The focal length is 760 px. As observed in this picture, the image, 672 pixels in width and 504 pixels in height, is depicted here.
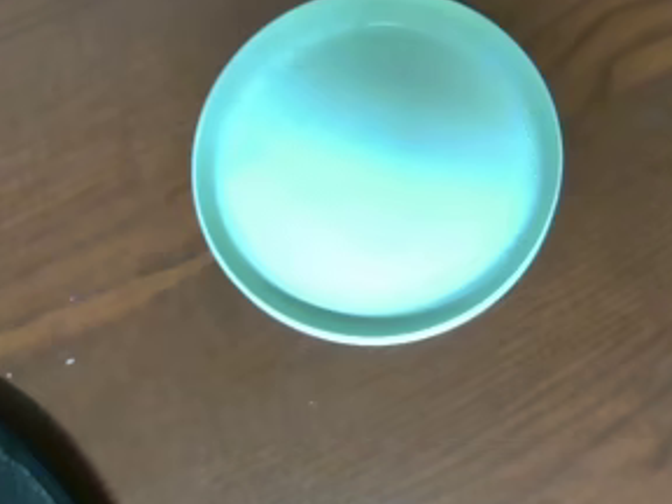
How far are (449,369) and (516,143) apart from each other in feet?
0.397

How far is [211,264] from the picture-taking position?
1.339 feet

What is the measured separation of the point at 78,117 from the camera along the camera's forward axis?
43.9cm

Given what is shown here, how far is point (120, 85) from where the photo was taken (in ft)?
1.447

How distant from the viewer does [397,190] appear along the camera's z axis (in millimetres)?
395

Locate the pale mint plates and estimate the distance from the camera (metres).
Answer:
(379,164), 0.399 metres

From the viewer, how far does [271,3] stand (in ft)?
1.451

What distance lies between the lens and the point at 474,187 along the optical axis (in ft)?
1.279

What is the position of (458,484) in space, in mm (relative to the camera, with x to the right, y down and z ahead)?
(60, 113, 368)

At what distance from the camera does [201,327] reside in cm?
40.1

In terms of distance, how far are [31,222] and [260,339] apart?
0.489 ft

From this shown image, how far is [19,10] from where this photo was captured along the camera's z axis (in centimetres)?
46.2

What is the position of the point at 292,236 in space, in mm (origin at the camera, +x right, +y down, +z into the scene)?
(-22, -8, 395)

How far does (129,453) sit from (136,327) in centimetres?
6.5

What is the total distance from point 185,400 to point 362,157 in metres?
0.157
